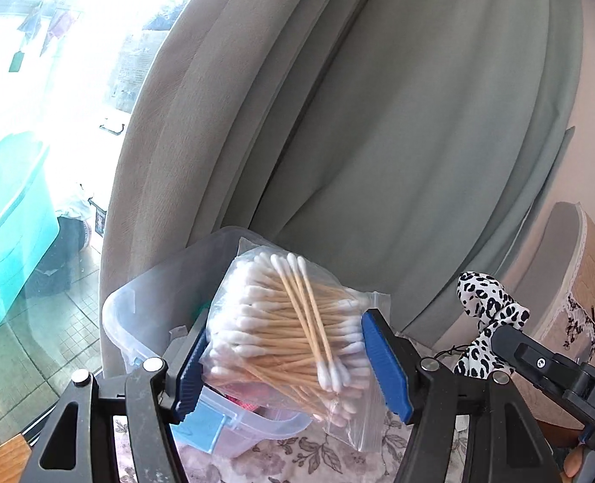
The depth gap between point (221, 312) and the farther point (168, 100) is four inches.
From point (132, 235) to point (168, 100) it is six inches.
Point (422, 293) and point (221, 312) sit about twenty-three inches from each other.
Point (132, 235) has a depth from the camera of nine inches.
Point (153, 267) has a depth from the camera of ten inches.
